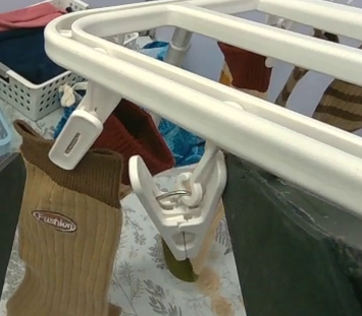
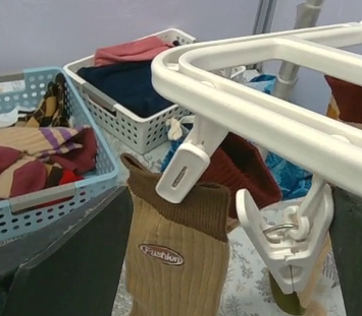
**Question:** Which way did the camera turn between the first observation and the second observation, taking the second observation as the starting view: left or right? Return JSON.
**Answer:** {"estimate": "right"}

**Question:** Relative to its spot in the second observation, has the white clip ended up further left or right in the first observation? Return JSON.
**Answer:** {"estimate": "left"}

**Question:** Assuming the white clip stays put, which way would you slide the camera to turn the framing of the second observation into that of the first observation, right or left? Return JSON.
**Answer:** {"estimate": "right"}

